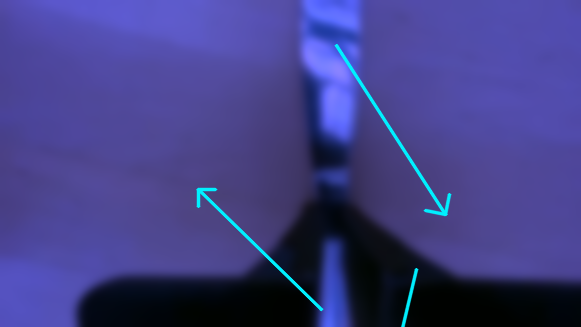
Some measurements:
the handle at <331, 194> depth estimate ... 96 mm
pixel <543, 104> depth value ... 89 mm
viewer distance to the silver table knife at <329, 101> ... 88 mm
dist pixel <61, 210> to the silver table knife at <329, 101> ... 101 mm
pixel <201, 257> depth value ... 105 mm
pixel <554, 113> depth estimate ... 90 mm
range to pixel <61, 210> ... 103 mm
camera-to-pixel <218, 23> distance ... 89 mm
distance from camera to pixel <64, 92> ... 95 mm
